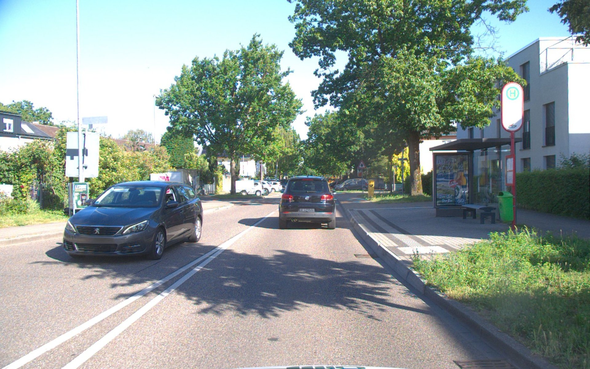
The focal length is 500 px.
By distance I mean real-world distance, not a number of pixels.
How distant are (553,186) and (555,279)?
11812 mm

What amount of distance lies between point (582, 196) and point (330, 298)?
1192cm

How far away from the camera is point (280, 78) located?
138 ft

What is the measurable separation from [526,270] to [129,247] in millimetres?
6793

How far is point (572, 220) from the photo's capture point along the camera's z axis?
1470 cm

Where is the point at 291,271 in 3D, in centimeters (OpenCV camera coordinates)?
(-15, 149, 860)

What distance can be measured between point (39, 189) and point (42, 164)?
5.04 ft

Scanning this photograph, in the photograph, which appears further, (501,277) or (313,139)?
(313,139)

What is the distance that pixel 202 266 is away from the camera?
904 cm

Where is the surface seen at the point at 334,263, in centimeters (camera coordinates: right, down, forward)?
(67, 150, 953)

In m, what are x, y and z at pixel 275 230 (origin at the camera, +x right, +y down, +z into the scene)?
(-0.75, 1.45, 15.60)

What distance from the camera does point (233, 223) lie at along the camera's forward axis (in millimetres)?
17730

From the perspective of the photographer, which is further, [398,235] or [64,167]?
[64,167]

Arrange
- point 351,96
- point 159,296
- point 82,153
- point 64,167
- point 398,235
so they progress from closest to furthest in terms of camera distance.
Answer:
point 159,296 < point 398,235 < point 82,153 < point 64,167 < point 351,96

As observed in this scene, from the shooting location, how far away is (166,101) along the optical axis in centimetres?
4248

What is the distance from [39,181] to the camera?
22.4 meters

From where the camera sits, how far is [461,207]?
1730cm

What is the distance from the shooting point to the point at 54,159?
69.6 feet

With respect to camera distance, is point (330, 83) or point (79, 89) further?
point (330, 83)

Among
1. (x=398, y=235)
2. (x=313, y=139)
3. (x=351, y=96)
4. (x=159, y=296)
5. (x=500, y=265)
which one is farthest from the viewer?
(x=313, y=139)

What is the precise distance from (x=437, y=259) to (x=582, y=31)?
15.3 feet

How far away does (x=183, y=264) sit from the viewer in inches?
362

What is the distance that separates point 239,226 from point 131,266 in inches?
302
